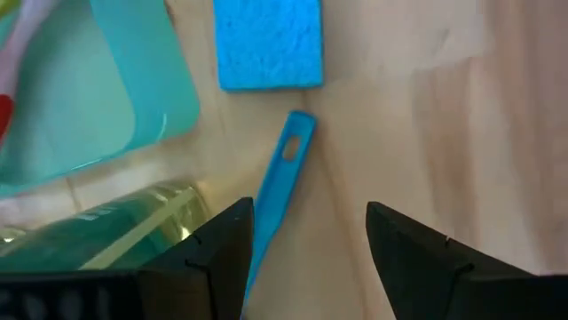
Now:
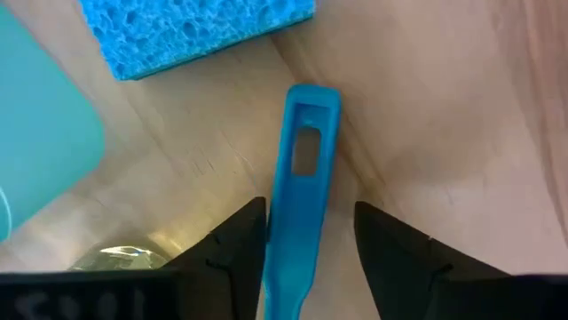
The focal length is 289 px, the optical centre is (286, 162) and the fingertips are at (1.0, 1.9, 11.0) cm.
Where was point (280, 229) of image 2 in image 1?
[266, 192]
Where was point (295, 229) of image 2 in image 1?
[274, 193]
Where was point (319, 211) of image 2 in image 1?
[291, 183]
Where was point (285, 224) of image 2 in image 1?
[269, 189]
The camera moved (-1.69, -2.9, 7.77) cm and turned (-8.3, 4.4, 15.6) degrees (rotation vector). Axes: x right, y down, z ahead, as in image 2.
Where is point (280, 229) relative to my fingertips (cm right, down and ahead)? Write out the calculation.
In image 1: (266, 192)
Lens distortion: small
With the camera's turn undone = (266, 192) rotated by (8.3, -4.4, -15.6) degrees = (247, 158)
Shift in y = 158 - 229 = -71 px
Pixels from centre = 158 - 162 = -4 px
Depth = (focal length * move down - pixels from centre * move ahead) / shift = (289 * (-2.9) - (-4) * 7.77) / (-71) = (-838.1 - (-31.08)) / (-71) = -807.02 / (-71) = 11.4 cm
Right of the camera = (x - centre x) * depth / focal length = (280 - 286) * 11.4 / 289 = -0.2 cm
Down from the camera = (y - centre y) * depth / focal length = (229 - 162) * 11.4 / 289 = 2.6 cm
From the fingertips = (right, down, depth) - fingertips = (-0.2, 2.6, 11.4) - (1.0, 1.9, 11.0) = (-1.2, 0.7, 0.4) cm
Is that point where the fingertips would close? yes
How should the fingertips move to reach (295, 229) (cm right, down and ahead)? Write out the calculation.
In image 1: (274, 193)
Lens distortion: small
With the camera's turn undone = (274, 193) rotated by (8.3, -4.4, -15.6) degrees = (255, 157)
Shift in y = 157 - 229 = -72 px
Pixels from centre = 157 - 162 = -5 px
Depth = (focal length * move down - pixels from centre * move ahead) / shift = (289 * (-2.9) - (-5) * 7.77) / (-72) = (-838.1 - (-38.85)) / (-72) = -799.25 / (-72) = 11.1 cm
Right of the camera = (x - centre x) * depth / focal length = (295 - 286) * 11.1 / 289 = 0.3 cm
Down from the camera = (y - centre y) * depth / focal length = (229 - 162) * 11.1 / 289 = 2.6 cm
From the fingertips = (right, down, depth) - fingertips = (0.3, 2.6, 11.1) - (1.0, 1.9, 11.0) = (-0.7, 0.7, 0.1) cm
Is that point where the fingertips would close? yes
